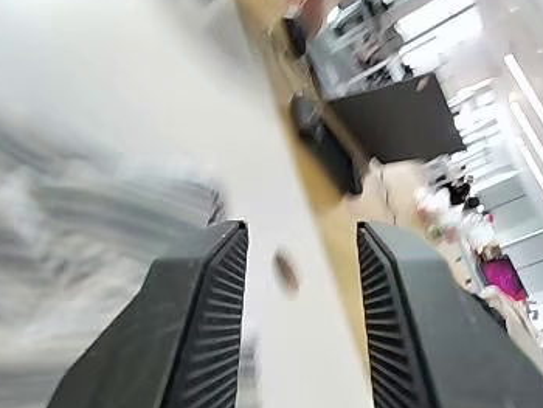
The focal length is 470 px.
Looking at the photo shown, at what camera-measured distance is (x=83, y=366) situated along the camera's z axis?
64 mm

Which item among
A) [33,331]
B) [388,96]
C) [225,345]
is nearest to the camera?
[225,345]

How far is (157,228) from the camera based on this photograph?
30.5cm

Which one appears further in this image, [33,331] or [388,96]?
[388,96]

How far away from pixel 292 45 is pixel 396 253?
90.1 centimetres

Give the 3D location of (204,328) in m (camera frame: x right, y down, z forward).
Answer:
(-0.010, 0.018, 0.069)

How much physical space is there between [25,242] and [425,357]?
0.21m

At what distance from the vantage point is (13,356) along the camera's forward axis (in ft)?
0.64

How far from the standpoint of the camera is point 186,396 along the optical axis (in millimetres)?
62

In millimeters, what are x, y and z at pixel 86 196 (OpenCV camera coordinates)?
(-101, -4, 267)

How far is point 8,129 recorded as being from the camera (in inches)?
9.62

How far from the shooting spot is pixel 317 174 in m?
0.69

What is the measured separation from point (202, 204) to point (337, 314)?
0.715ft

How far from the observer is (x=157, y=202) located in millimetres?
317

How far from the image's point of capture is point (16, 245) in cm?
21.8

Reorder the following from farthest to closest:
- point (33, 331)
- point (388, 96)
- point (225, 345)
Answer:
point (388, 96)
point (33, 331)
point (225, 345)

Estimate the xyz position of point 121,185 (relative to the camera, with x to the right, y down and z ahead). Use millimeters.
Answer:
(-91, -11, 296)

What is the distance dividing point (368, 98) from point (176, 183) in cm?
71.8

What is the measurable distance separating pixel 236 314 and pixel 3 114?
0.693ft

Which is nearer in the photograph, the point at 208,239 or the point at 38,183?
the point at 208,239

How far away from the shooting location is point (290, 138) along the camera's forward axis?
652 mm

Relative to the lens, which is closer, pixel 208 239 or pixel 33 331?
pixel 208 239

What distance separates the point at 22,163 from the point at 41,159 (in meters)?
0.01
